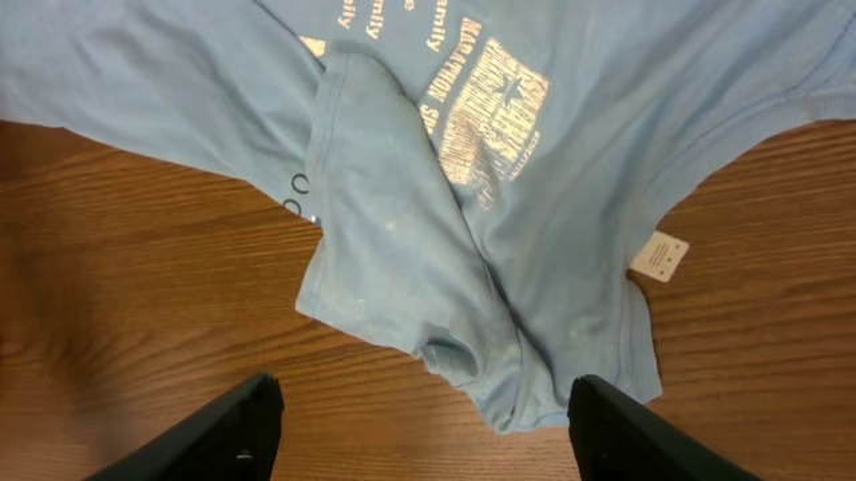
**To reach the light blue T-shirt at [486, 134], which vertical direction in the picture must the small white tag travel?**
up

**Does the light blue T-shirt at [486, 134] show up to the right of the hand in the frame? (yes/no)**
Yes

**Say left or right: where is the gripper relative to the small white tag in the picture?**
left

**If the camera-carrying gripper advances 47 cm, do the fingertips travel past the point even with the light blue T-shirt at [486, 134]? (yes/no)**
Yes

